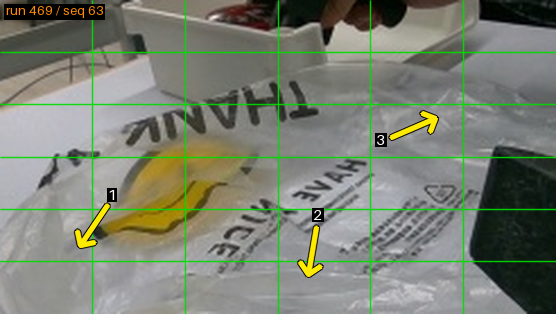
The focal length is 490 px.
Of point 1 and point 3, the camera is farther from point 3.
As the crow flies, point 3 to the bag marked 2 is 6 inches.
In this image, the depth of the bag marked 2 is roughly 9 inches.
